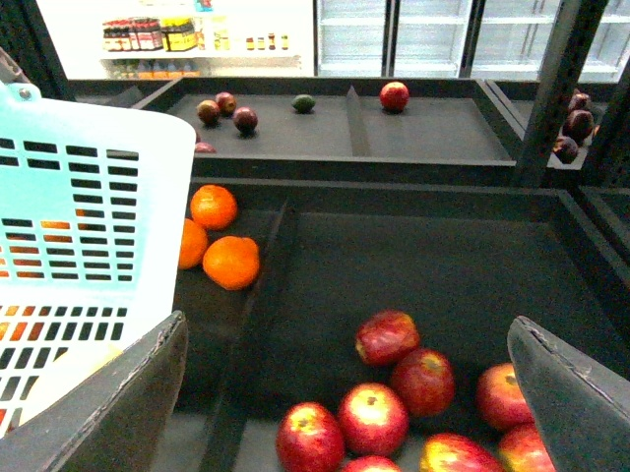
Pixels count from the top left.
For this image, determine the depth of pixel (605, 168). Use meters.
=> about 0.86 m
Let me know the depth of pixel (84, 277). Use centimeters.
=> about 40 cm
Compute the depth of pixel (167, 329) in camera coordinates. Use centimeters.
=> about 9 cm
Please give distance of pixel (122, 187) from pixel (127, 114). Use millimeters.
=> about 70 mm
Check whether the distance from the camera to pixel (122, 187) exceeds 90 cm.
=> no
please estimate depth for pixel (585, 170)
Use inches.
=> about 35 in
